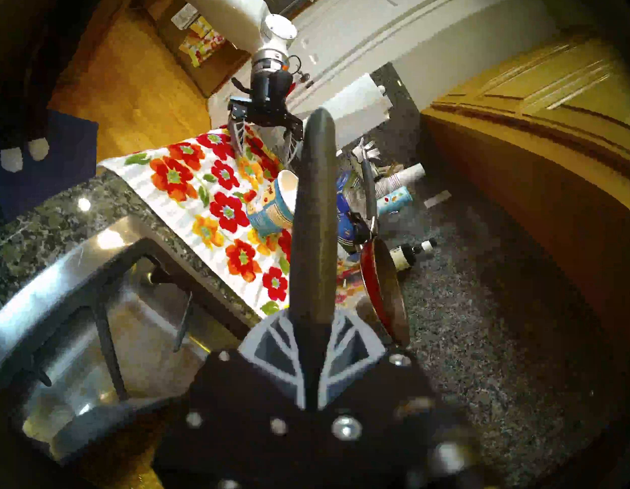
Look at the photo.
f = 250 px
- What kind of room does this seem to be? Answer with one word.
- Kitchen
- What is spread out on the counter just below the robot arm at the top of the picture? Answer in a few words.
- a floral cloth
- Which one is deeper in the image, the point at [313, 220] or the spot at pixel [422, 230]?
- The spot at pixel [422, 230].
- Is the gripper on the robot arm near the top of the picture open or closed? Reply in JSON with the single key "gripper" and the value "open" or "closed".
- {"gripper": "open"}
